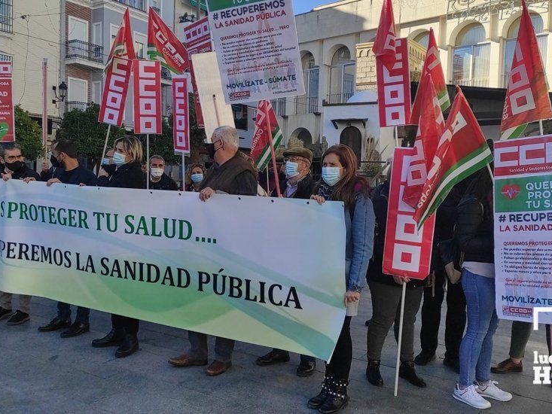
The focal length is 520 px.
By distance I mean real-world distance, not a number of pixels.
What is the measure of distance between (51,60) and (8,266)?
25840 mm

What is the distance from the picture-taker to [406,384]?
4158mm

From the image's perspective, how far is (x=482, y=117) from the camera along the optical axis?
16259 millimetres

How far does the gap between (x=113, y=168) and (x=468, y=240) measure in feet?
16.5

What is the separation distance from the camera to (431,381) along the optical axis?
13.9 ft

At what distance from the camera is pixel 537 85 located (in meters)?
4.45

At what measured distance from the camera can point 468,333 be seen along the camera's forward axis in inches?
150

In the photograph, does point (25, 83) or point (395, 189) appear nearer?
point (395, 189)

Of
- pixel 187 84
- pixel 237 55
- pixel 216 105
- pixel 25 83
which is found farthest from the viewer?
pixel 25 83

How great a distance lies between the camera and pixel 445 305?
22.6ft

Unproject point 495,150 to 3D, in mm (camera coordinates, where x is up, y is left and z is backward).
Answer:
(357, -1397, -3382)

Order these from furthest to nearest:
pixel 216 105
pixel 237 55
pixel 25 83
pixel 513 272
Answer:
pixel 25 83
pixel 216 105
pixel 237 55
pixel 513 272

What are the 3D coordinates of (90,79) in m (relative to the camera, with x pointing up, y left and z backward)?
(7.47, 10.84, -30.24)

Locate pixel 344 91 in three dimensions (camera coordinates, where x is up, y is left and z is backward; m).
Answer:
(6.16, -3.64, -28.03)

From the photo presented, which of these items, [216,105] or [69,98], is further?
[69,98]

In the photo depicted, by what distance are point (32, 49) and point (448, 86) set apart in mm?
21044

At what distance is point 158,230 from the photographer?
4408 mm

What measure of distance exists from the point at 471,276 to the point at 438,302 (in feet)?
3.56

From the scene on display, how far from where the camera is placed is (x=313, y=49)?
28719mm

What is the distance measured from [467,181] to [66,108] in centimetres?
2739

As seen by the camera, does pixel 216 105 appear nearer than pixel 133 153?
No

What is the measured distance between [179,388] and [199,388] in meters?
0.15

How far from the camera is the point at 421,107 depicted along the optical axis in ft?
12.9
